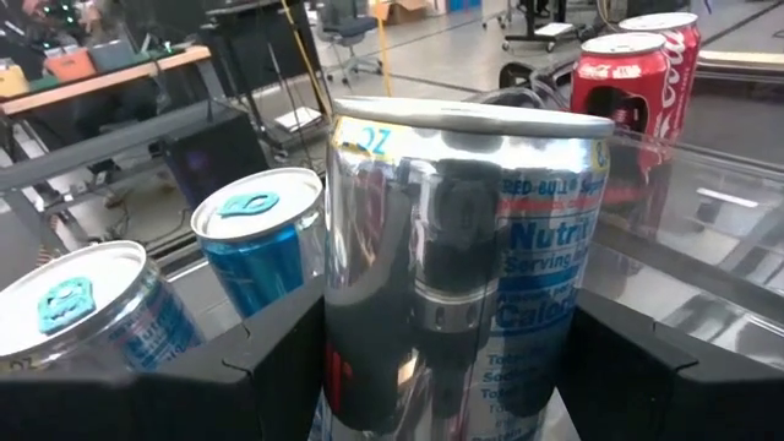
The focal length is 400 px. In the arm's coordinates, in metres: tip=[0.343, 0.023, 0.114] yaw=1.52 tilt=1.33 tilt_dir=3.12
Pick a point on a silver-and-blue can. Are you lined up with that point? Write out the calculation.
Silver-and-blue can: pixel (466, 256)
Where the gripper would land if lowered vertically: below the picture
Gap right in the picture ≈ 0.007 m
Gap up in the picture ≈ -0.028 m, ignoring height (the point only appears above the landing spot because of the viewpoint)
Picture right, in the arm's axes = (cos(yaw), sin(yaw)) = (cos(1.52), sin(1.52)) = (0.051, 0.999)
Picture up, in the arm's axes = (-sin(yaw), cos(yaw)) = (-0.999, 0.051)
Move = gap right × picture right + gap up × picture up = 0.007 × (0.051, 0.999) + (-0.028) × (-0.999, 0.051) = (0.028, 0.006) m
Goal = tip + move = (0.343, 0.023) + (0.028, 0.006) = (0.371, 0.029) m
Length of the move = √(0.028² + 0.006²) = 0.029 m
Lined up (within 0.02 m)? 0.029 ≥ 0.02, so no
